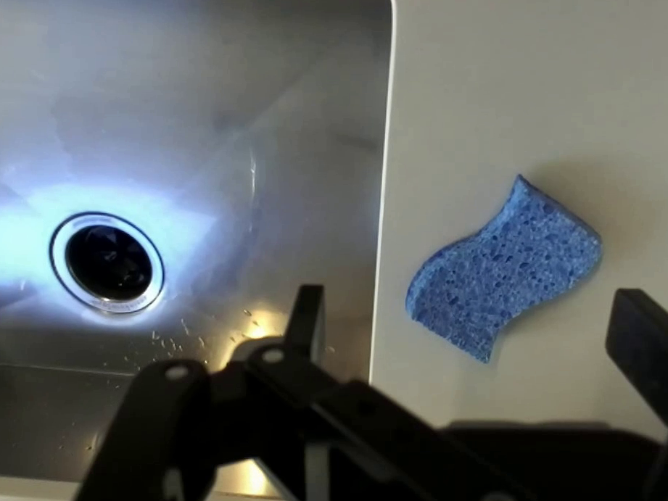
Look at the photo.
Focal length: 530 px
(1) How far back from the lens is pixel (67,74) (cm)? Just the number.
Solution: 47.8
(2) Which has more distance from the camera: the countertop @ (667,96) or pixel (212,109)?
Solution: pixel (212,109)
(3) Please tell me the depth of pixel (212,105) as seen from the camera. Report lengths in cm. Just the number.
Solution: 47.6
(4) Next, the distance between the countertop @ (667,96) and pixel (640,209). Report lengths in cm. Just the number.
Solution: 6.6
